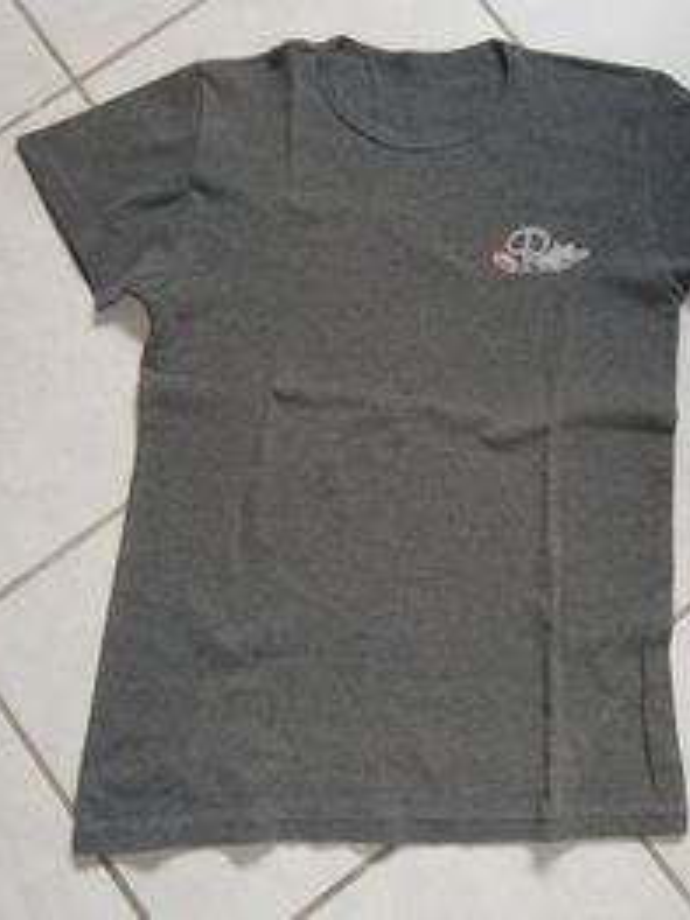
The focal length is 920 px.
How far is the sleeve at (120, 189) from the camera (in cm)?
77.5
